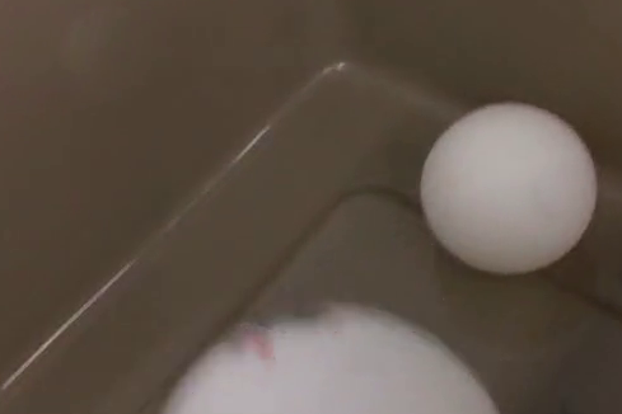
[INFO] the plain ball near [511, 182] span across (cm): 4.4
